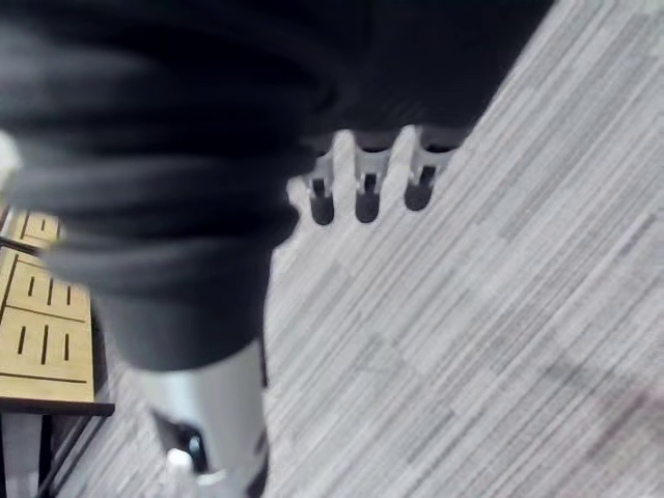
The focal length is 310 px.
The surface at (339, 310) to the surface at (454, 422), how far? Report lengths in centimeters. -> 31.2 cm.
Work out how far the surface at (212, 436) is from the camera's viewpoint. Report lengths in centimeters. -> 6.6 cm.
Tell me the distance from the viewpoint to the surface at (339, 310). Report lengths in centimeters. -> 72.5 cm.
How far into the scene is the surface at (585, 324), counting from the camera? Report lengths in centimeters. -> 45.6 cm.
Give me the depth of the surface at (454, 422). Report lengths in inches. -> 20.7 in.
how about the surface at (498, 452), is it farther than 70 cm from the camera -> Nope.
